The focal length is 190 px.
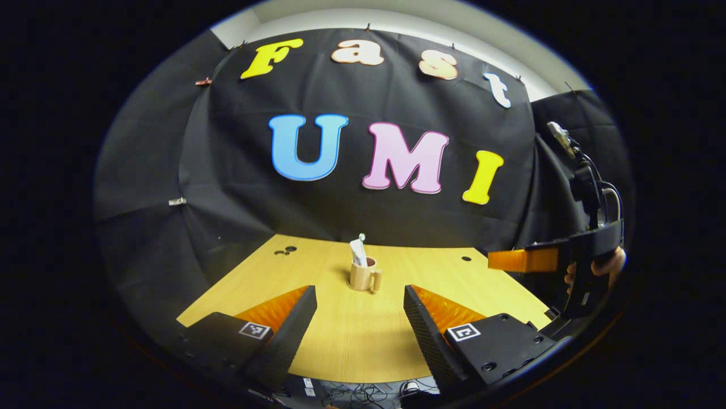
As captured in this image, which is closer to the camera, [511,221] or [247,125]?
[247,125]

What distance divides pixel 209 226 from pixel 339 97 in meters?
0.881

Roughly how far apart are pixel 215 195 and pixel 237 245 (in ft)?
0.966

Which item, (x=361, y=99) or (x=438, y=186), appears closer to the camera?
(x=361, y=99)

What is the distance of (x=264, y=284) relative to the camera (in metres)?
0.468

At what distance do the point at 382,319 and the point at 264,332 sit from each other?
435 millimetres

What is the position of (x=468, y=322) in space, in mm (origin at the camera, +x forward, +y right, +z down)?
(76, 65, 79)

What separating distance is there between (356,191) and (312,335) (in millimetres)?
628

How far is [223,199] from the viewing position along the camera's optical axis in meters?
0.675

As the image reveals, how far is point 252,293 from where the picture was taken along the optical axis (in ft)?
1.353

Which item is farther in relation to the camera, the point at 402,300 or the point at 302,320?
the point at 402,300

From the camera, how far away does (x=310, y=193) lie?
0.771 m

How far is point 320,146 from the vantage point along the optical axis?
0.686 metres

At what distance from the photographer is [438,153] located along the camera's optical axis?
0.717 m

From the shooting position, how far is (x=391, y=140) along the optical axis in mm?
697

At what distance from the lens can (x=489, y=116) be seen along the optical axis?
63.4 centimetres

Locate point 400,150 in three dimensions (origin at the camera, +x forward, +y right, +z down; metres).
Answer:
(0.714, 0.160, -0.279)
